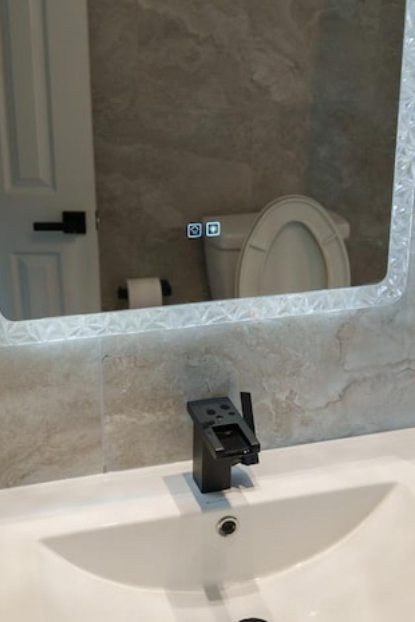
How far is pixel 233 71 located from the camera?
44.8 inches

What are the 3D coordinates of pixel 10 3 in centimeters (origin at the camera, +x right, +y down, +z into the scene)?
(-25, -39, 102)

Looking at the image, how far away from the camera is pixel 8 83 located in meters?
1.05

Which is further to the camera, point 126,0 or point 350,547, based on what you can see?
point 350,547

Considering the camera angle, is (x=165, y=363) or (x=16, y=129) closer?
(x=16, y=129)

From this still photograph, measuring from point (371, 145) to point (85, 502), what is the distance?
2.25ft

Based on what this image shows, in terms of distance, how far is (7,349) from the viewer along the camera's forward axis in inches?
46.4

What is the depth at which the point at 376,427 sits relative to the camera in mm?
1440

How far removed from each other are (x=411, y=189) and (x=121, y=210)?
0.47m

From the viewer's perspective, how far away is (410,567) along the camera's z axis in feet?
3.94

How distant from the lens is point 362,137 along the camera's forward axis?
1255 millimetres

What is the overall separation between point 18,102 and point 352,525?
31.2 inches

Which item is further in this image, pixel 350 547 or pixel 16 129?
pixel 350 547

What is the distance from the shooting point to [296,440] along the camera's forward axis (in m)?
1.40

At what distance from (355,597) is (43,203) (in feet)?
2.29

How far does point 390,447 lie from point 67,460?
528 millimetres

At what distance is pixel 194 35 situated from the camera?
1.10 metres

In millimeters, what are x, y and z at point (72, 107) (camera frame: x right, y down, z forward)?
(-180, -272, 1086)

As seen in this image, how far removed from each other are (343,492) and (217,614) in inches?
10.2

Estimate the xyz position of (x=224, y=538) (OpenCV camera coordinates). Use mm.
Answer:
(23, 329, 1233)

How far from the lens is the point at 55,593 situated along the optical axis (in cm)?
111
